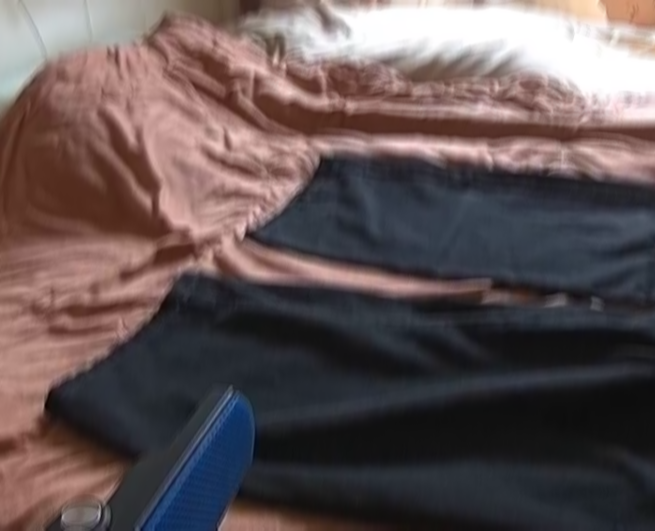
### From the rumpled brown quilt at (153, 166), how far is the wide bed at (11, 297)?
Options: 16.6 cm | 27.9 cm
27.9 cm

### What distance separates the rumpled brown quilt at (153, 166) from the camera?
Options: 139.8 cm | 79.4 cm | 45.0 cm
79.4 cm

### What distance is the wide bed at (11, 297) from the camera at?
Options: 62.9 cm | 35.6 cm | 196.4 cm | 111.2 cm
62.9 cm

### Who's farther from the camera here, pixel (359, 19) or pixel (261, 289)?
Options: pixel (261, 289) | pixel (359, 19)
pixel (359, 19)

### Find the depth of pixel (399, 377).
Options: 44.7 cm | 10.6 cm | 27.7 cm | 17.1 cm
44.7 cm

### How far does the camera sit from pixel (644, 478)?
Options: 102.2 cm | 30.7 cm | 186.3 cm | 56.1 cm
30.7 cm

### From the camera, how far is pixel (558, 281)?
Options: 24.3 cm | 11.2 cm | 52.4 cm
52.4 cm

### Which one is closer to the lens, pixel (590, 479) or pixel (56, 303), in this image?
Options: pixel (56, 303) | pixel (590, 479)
pixel (590, 479)

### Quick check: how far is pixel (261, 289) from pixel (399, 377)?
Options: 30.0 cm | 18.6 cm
18.6 cm

